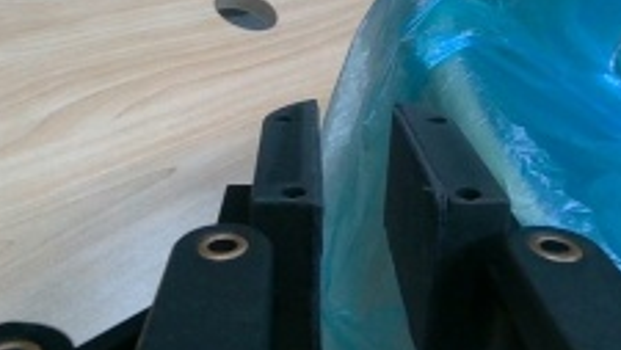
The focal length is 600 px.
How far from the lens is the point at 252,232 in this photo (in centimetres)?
7.4

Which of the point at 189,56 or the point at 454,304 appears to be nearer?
the point at 454,304

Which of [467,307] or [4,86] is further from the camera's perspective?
[4,86]

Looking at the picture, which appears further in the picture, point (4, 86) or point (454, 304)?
point (4, 86)

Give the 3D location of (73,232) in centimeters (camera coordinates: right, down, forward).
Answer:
(-11.3, 2.7, 28.4)

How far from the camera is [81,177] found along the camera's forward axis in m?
0.30

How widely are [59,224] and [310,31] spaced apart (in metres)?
0.25

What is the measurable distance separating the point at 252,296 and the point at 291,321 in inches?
0.79

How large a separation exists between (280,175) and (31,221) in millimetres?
235

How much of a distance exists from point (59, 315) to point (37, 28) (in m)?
0.20

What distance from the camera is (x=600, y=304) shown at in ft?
0.21

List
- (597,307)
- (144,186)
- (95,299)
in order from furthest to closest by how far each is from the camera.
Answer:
(144,186) → (95,299) → (597,307)

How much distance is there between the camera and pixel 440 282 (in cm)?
7.9

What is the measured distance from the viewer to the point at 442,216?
76 mm

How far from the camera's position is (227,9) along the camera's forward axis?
44.9 centimetres

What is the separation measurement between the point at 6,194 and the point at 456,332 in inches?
10.31

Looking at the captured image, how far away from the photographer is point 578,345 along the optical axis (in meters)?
0.06

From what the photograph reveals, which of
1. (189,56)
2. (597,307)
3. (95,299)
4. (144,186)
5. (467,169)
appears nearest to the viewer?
(597,307)

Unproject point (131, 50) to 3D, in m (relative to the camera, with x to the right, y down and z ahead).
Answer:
(-0.116, -0.080, 0.379)

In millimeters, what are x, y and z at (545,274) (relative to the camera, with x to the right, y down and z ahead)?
(26, 11, 67)

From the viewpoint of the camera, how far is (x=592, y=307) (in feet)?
0.20

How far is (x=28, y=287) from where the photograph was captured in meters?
0.26
